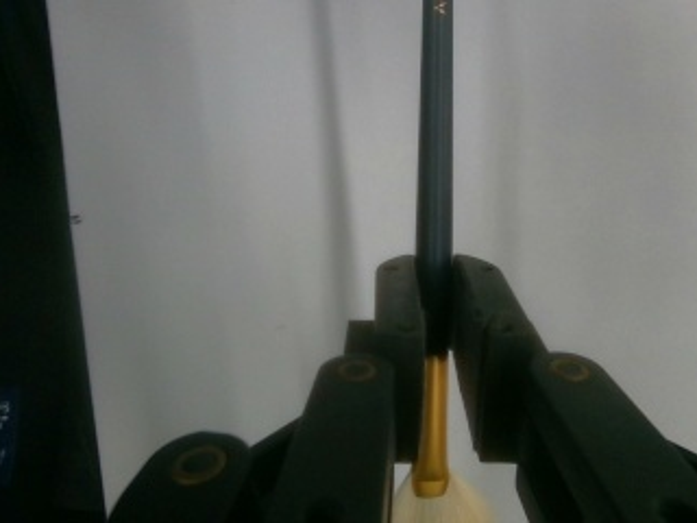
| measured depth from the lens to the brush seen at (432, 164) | 9 centimetres |
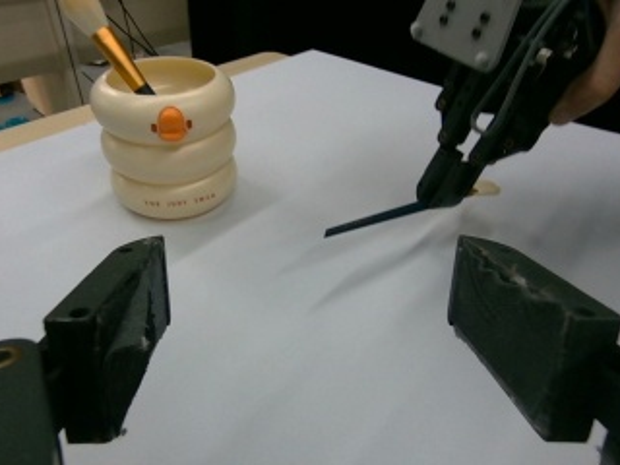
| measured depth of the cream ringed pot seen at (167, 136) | 27 centimetres |
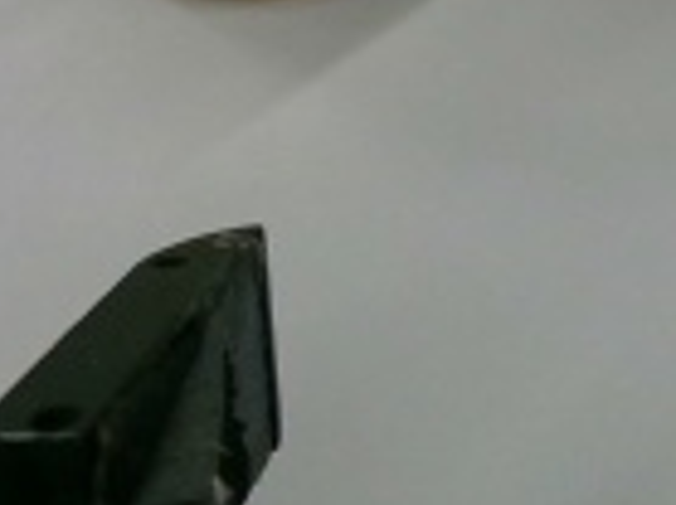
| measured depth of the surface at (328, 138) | 28 centimetres |
